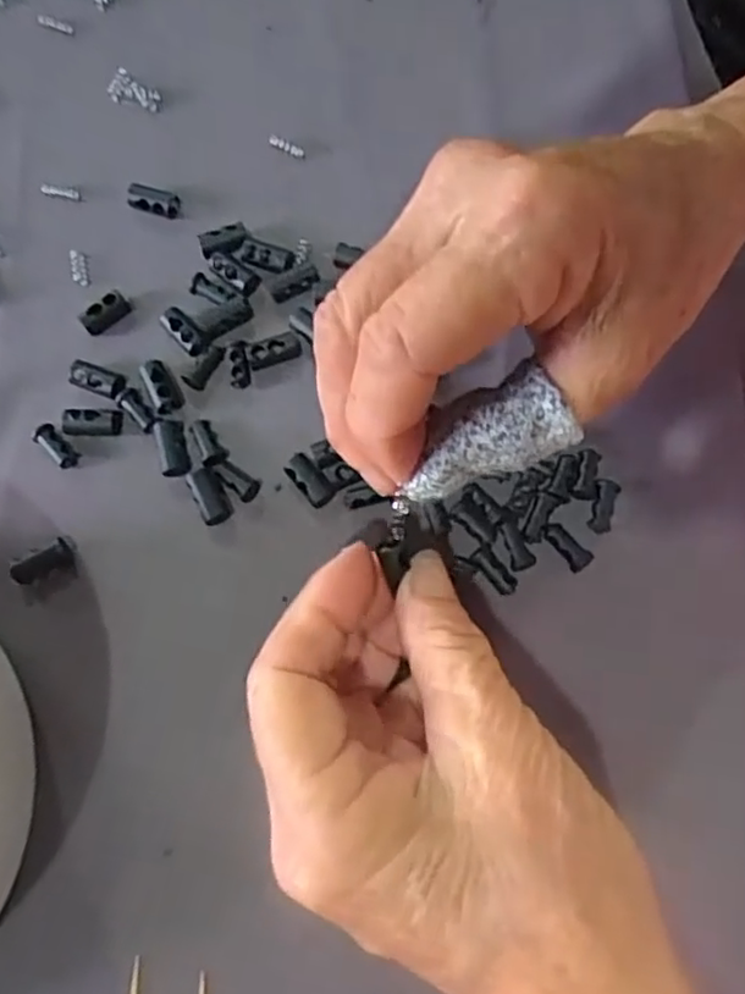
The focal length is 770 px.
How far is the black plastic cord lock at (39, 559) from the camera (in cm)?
25.4
